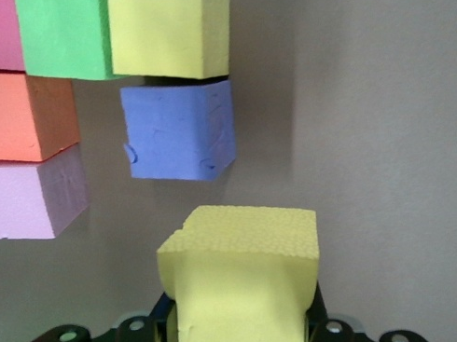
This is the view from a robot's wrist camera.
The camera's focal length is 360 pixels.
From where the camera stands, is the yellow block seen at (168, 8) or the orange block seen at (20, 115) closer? The yellow block is closest.
